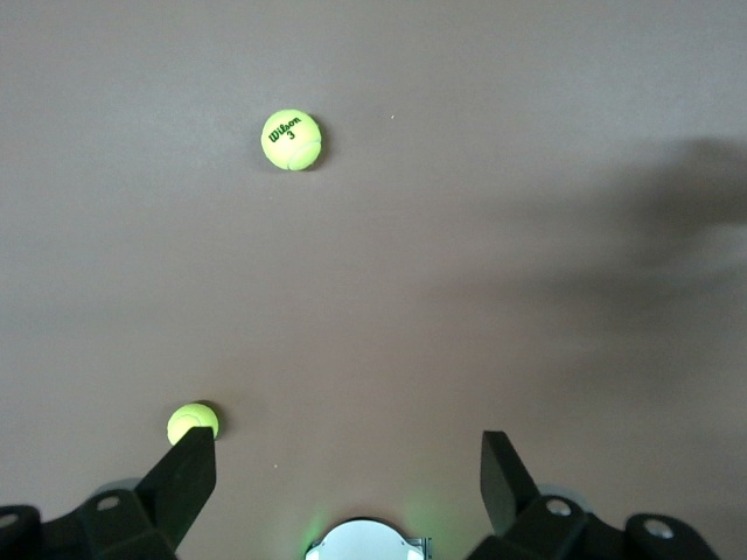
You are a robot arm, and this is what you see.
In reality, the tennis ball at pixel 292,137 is 2.6 inches wide.
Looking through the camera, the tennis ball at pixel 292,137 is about 19.8 inches away.
